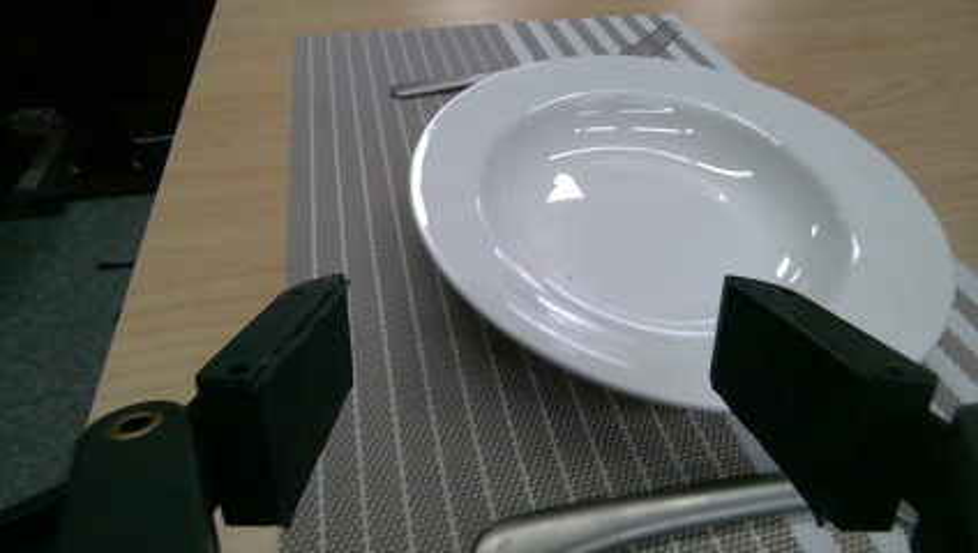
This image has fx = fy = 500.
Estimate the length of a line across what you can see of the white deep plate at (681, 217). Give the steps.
Physical size ≈ 19.8 cm
Edges: (414, 167), (951, 301)
Size in the image = sqrt((951 - 414)^2 + (301 - 167)^2) = 553 px
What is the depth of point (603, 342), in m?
0.157
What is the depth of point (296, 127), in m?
0.286
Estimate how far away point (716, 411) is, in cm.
13.9
